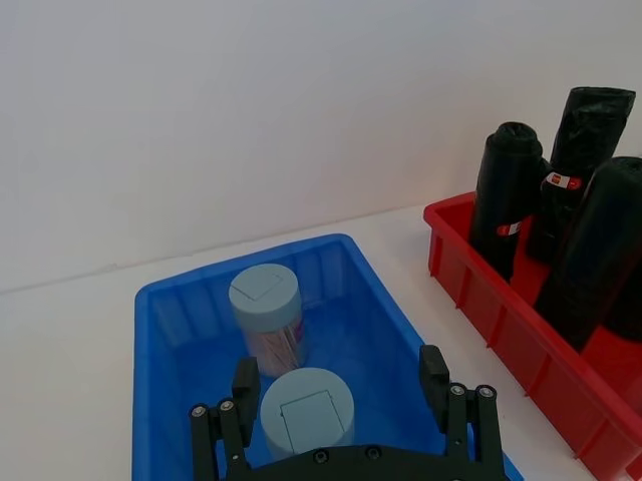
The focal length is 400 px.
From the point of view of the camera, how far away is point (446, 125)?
0.44m

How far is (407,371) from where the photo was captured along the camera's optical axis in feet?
0.82

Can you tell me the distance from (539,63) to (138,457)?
50.2cm

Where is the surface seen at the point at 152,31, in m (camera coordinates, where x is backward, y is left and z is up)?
(-0.310, 0.134, 0.161)

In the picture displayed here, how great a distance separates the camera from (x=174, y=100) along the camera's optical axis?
0.34 metres

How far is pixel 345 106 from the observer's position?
395 mm

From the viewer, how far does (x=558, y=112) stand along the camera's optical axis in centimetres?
47.5

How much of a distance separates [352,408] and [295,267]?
0.15 metres

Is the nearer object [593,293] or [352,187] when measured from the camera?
[593,293]

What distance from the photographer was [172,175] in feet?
1.25

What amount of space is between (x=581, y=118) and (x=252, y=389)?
31.8cm

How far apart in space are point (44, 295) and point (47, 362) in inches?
3.54

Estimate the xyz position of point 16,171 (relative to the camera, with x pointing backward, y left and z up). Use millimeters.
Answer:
(-337, 264, 54)

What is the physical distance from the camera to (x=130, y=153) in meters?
0.36

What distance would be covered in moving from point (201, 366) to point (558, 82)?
0.48 meters

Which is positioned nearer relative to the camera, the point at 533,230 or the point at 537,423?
the point at 537,423

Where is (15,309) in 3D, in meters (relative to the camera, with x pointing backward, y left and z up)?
(-0.379, 0.298, -0.072)

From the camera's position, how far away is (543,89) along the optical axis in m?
0.45

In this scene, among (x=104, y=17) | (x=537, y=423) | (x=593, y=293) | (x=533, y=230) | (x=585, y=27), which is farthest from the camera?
(x=585, y=27)

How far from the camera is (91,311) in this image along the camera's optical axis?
376 mm

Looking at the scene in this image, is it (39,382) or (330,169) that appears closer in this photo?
(39,382)

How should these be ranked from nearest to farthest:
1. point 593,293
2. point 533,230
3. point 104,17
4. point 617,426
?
1. point 617,426
2. point 593,293
3. point 104,17
4. point 533,230

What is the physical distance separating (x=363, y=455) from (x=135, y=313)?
0.651 feet
